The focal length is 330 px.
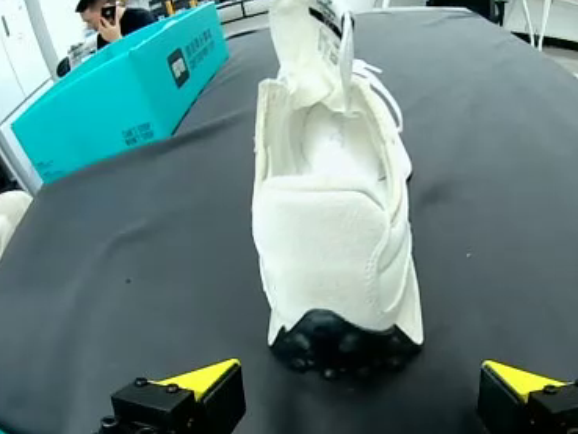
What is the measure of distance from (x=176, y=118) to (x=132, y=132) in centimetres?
7.0

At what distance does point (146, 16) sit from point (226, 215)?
180.6 centimetres

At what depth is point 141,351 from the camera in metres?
0.214

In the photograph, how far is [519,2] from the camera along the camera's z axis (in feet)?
6.717

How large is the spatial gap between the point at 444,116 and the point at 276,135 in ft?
0.766

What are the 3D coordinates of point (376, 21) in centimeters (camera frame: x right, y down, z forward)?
(18.8, -49.0, 69.6)

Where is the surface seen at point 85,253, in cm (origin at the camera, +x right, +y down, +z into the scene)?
(-22.7, 3.3, 31.3)

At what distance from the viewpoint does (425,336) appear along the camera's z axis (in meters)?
0.172

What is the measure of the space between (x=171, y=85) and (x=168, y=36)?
0.261ft

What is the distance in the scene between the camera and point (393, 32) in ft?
1.963

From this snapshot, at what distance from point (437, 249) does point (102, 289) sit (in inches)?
11.32

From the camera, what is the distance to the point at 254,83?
1.648 feet

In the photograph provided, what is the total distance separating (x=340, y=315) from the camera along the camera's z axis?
0.399ft

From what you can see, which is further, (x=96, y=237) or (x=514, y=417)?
(x=96, y=237)

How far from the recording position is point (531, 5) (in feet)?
6.500

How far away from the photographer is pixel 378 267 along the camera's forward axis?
11.4 centimetres

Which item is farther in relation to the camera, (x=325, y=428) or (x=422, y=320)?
(x=422, y=320)

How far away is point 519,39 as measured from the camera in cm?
51.4

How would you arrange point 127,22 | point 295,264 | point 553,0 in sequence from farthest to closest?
point 553,0
point 127,22
point 295,264

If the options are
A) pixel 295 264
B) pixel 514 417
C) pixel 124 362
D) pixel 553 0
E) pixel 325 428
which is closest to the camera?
pixel 514 417

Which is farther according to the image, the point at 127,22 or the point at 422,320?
the point at 127,22

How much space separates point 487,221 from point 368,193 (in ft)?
0.538

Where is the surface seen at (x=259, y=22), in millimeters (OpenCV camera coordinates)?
(-377, -1837, 2772)
